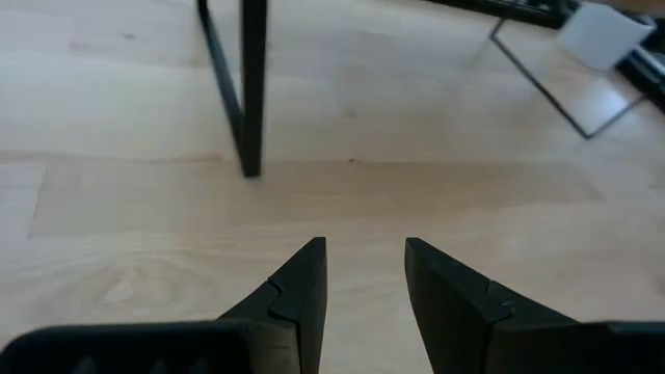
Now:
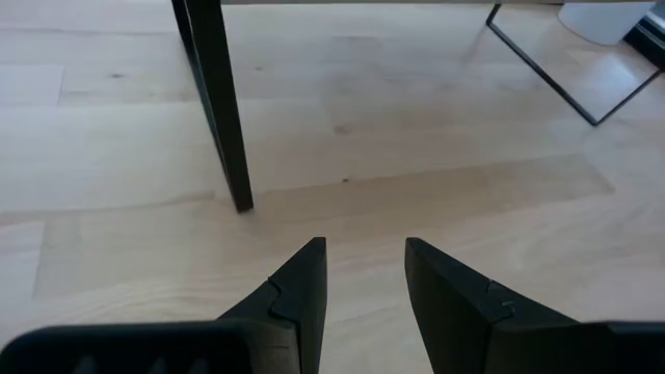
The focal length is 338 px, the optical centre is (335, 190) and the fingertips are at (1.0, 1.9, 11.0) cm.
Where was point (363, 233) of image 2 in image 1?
[364, 211]
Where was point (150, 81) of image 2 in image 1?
[162, 45]
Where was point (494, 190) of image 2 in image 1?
[490, 186]
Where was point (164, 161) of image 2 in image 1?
[172, 121]
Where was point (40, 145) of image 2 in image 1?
[45, 90]
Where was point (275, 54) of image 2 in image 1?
[289, 38]
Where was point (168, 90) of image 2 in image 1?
[179, 56]
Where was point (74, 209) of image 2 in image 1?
[75, 155]
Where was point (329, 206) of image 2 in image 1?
[334, 182]
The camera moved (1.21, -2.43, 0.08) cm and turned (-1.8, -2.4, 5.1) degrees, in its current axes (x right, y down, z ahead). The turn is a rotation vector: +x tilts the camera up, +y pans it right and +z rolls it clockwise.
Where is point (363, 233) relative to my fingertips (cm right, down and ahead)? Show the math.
In image 1: (364, 211)
Lens distortion: small
Without the rotation = (364, 211) rotated by (1.8, 2.4, -5.1) degrees = (380, 197)
Disparity in y = 197 - 233 = -36 px
Pixels from centre = 197 - 190 = 7 px
Depth = (focal length * move down - pixels from centre * move ahead) / disparity = (338 * (-2.43) - 7 * 0.08) / (-36) = (-821.34 - 0.56) / (-36) = -821.9 / (-36) = 22.8 cm
Right of the camera = (x - centre x) * depth / focal length = (363 - 335) * 22.8 / 338 = 1.9 cm
Down from the camera = (y - centre y) * depth / focal length = (233 - 190) * 22.8 / 338 = 2.9 cm
From the fingertips = (right, down, depth) - fingertips = (1.9, 2.9, 22.8) - (1.0, 1.9, 11.0) = (0.9, 1.0, 11.8) cm
Would closing now pinch that exact spot? no
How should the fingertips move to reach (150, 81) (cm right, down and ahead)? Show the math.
In image 1: (162, 45)
Lens distortion: small
Without the rotation = (162, 45) rotated by (1.8, 2.4, -5.1) degrees = (165, 51)
Disparity in y = 51 - 81 = -30 px
Pixels from centre = 51 - 190 = -139 px
Depth = (focal length * move down - pixels from centre * move ahead) / disparity = (338 * (-2.43) - (-139) * 0.08) / (-30) = (-821.34 - (-11.12)) / (-30) = -810.22 / (-30) = 27.0 cm
Right of the camera ≈ -15.0 cm
Down from the camera ≈ -8.8 cm
From the fingertips = (right, down, depth) - fingertips = (-15.0, -8.8, 27.0) - (1.0, 1.9, 11.0) = (-16.0, -10.7, 16.0) cm
Would closing now pinch that exact spot? no
